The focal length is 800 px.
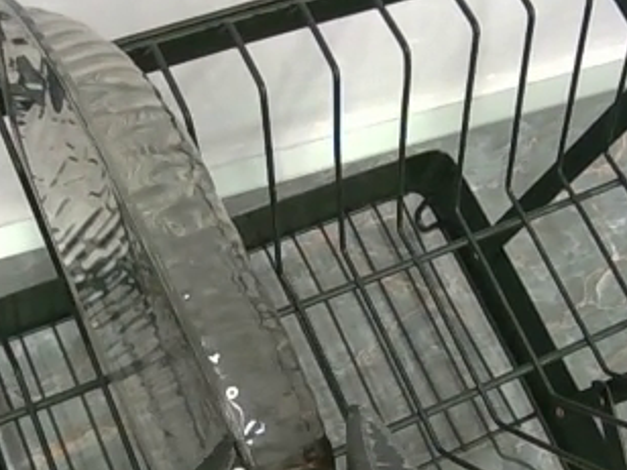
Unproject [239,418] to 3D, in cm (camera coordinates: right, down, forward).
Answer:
(-1.1, 2.7, 11.6)

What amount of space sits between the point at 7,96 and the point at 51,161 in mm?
18

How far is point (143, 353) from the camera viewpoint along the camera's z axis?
0.644ft

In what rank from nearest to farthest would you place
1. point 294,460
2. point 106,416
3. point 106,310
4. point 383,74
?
point 294,460 < point 106,310 < point 106,416 < point 383,74

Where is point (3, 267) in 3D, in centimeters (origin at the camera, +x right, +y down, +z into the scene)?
(-17.4, 1.9, 44.6)

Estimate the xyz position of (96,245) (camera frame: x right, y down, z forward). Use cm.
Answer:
(-5.3, 0.3, 19.5)

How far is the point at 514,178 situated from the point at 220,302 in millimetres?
434

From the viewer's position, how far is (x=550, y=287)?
1.644 ft

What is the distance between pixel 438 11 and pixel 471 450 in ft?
0.810

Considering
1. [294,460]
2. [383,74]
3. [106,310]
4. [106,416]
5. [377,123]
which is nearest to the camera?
[294,460]

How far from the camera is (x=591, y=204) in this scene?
1.737 ft

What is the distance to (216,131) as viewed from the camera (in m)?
0.471

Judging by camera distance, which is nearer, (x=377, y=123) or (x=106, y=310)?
(x=106, y=310)

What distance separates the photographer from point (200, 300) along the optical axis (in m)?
0.121

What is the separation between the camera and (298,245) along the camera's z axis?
475mm

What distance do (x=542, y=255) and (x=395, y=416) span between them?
127mm

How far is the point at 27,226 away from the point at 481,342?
272mm

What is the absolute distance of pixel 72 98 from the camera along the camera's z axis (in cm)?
13.6

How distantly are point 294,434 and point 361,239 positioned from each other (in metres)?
0.374

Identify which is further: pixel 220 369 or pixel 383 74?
pixel 383 74

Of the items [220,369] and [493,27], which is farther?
[493,27]

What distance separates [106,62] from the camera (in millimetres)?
140

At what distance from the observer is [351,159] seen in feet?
1.683
